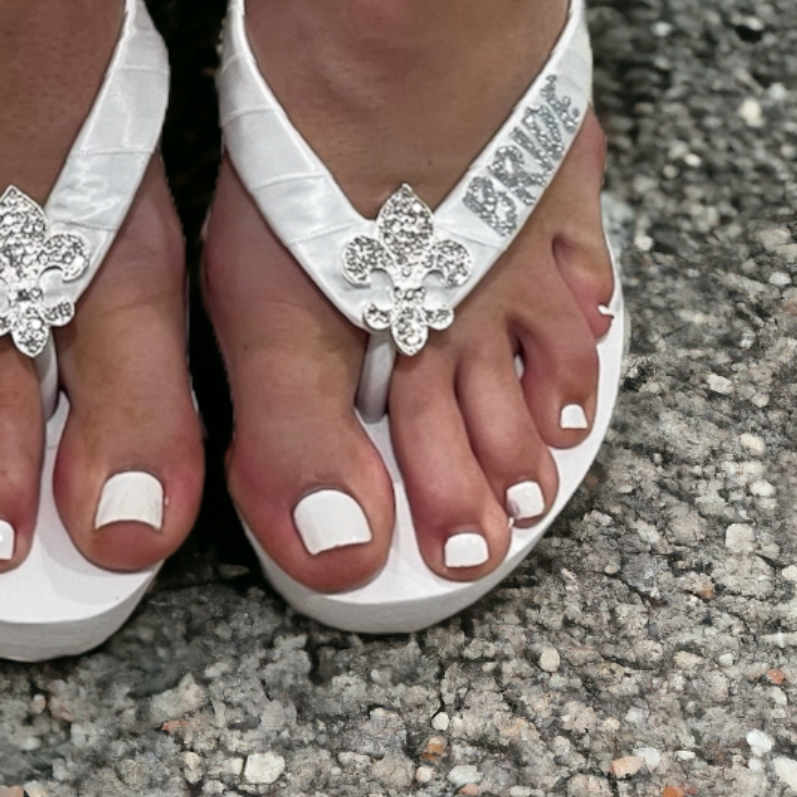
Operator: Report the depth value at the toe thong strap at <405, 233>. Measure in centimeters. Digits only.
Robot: 57.1
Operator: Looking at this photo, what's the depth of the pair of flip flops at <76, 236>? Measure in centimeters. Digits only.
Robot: 57.3
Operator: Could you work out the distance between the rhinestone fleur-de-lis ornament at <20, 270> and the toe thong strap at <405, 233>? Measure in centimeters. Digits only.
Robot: 8.2
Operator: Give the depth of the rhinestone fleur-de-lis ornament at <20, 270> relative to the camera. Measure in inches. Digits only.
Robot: 22.4
